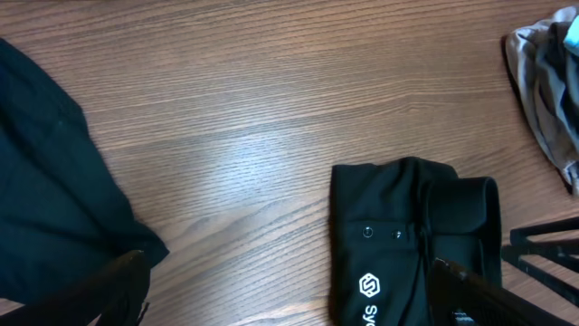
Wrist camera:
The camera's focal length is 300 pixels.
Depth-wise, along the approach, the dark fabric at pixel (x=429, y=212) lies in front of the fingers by twenty-one centimetres.
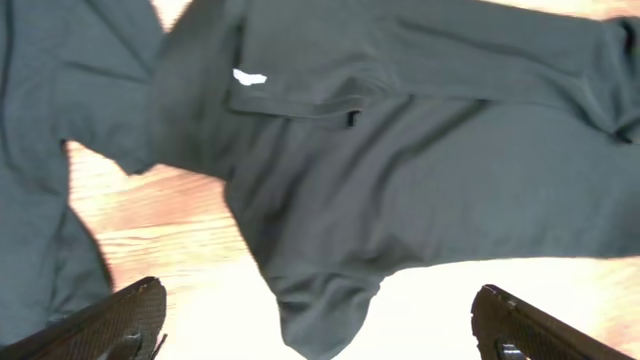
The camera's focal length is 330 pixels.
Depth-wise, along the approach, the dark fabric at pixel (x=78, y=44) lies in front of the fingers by twenty-four centimetres.
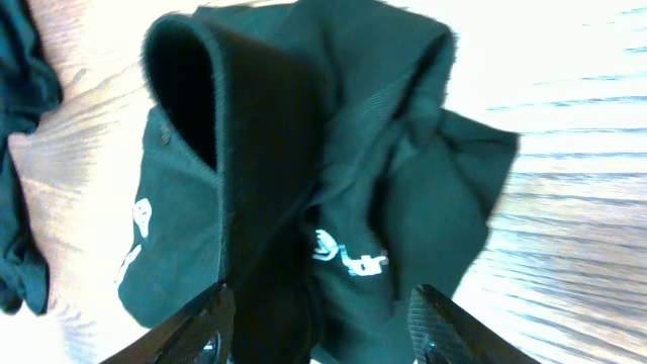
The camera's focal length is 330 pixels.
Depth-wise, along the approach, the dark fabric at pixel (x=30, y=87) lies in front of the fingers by twenty-seven centimetres.
